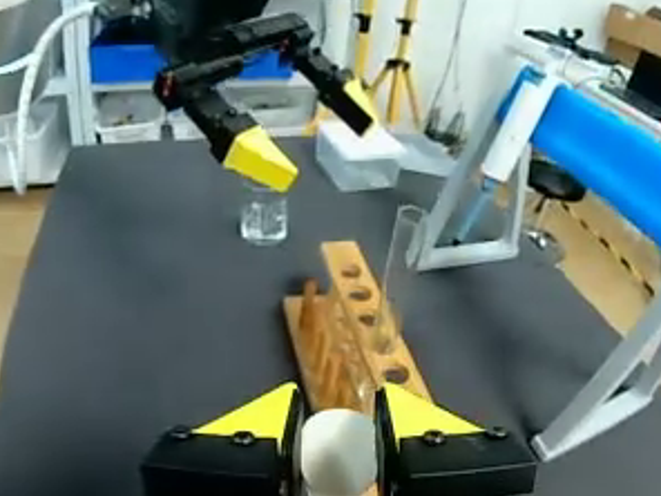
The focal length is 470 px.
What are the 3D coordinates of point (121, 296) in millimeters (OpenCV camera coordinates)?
(-230, 55, 483)

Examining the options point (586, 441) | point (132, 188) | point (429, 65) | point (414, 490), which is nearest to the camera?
point (414, 490)

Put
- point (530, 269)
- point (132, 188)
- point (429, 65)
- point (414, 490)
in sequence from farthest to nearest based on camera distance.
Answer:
point (429, 65) > point (132, 188) > point (530, 269) > point (414, 490)

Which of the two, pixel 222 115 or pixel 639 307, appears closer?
pixel 222 115

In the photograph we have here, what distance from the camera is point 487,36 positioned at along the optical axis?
2.604 m

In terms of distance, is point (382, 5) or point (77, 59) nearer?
point (77, 59)

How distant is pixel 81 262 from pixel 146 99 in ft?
5.961

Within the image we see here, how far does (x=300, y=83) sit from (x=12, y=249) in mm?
1404

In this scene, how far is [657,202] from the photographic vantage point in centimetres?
30.0

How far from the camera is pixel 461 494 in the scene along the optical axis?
74mm

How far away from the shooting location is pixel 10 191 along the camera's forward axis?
1905mm

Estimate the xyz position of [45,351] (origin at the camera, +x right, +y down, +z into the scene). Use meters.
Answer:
(-0.283, 0.107, 0.400)

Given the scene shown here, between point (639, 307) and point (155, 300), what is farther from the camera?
point (639, 307)

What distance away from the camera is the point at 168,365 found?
16.51 inches

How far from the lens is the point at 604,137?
1.153ft

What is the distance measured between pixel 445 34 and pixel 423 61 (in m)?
0.215

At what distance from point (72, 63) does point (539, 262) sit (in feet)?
6.020

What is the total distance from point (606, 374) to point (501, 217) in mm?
417

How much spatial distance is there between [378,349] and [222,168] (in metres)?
0.481

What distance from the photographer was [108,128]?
1877 mm

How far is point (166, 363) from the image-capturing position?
0.422 meters

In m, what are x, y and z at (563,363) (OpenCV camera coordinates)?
(0.258, 0.131, 0.468)

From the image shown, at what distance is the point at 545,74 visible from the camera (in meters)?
0.382
